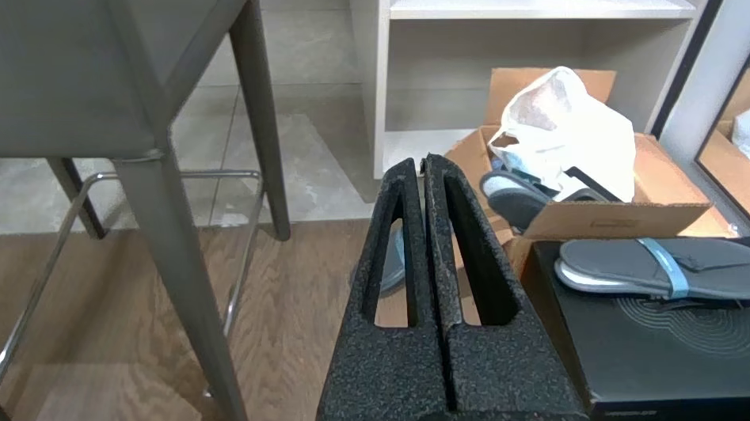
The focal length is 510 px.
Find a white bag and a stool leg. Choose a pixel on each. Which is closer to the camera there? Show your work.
White bag: at (569, 132), depth ≈ 90.8 cm
Stool leg: at (245, 32), depth ≈ 72.8 cm
Depths: 72.8 < 90.8
Closer to the camera: stool leg
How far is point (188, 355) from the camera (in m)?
0.856
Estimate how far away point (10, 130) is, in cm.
38.0
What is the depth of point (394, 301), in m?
0.960
